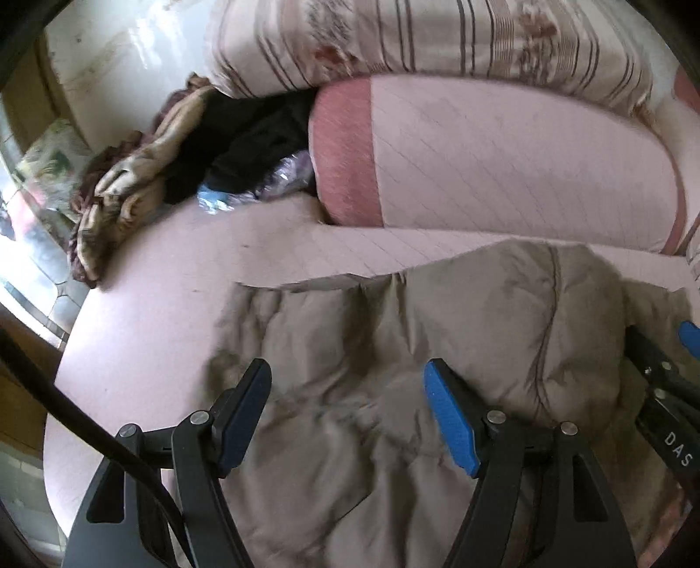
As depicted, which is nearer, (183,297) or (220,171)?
(183,297)

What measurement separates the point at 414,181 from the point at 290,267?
0.679 ft

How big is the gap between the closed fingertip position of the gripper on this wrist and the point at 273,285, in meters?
0.23

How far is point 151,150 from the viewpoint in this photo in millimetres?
361

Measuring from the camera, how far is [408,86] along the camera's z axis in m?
0.29

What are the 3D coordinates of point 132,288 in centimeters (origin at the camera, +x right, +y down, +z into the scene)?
(-39.0, -0.6, 37.1)

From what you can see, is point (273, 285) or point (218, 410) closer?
point (218, 410)

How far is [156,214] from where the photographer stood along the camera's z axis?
18.39 inches

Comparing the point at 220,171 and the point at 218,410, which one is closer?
the point at 218,410

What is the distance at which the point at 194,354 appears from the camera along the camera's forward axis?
0.939 feet

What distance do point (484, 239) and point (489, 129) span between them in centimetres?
15.9

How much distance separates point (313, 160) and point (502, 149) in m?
0.29

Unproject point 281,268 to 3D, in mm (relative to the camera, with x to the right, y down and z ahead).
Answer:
(-90, -31, 353)

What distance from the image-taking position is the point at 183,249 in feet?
1.29

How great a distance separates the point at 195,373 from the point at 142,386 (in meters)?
0.10

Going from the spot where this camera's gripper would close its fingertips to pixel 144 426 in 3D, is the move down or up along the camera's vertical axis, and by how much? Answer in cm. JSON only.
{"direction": "down", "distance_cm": 13.4}

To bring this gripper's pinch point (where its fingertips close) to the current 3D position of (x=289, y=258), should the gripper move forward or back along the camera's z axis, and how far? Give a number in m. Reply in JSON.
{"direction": "forward", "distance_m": 0.235}

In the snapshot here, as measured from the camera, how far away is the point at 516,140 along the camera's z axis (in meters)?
0.27

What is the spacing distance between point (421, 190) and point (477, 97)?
17.0 centimetres

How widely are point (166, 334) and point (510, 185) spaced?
523 millimetres

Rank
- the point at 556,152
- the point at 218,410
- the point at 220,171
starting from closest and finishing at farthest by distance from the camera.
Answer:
the point at 218,410
the point at 556,152
the point at 220,171

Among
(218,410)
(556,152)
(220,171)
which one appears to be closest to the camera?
(218,410)

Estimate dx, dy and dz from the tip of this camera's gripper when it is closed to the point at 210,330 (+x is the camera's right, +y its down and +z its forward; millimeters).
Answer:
(-174, 14, 174)

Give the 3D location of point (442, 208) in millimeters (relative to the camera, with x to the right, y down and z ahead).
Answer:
(135, -119, 357)

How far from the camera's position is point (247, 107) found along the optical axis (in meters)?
0.40

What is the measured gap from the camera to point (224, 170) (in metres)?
0.41

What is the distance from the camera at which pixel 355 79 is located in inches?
12.36
